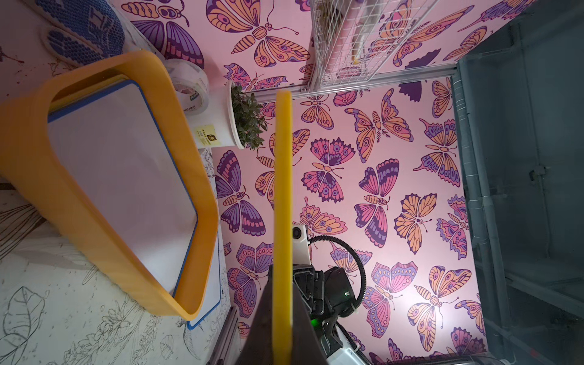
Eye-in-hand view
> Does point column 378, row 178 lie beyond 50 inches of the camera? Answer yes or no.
No
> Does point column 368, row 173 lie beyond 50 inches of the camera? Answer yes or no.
No
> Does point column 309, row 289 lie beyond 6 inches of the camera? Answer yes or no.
Yes
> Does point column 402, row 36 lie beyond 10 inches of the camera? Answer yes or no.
Yes
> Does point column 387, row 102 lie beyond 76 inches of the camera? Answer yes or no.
No
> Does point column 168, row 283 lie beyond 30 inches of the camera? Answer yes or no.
No
